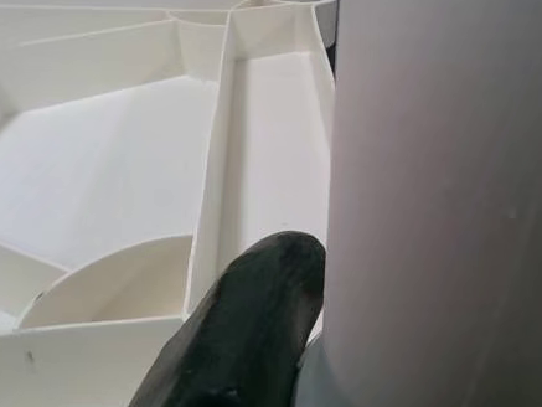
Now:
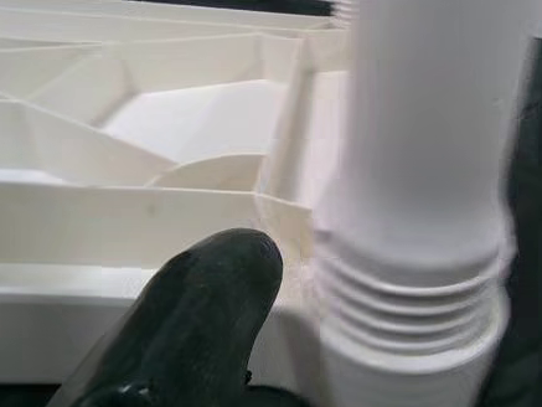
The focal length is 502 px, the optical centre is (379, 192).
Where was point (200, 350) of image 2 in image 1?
on the gripper
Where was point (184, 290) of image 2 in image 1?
on the gripper
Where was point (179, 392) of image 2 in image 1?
on the gripper
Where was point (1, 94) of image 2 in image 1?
out of view
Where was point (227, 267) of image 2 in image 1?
on the gripper
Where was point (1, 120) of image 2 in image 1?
out of view
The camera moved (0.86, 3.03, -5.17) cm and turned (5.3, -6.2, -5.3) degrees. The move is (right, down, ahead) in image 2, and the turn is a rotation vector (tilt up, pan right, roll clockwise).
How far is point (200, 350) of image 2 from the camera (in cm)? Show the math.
Match in image 1: it moves with the camera, so can't triangulate
Depth by eye: about 6.4 cm
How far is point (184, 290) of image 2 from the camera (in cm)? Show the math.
Match in image 1: it moves with the camera, so can't triangulate
Depth by eye: about 6.8 cm
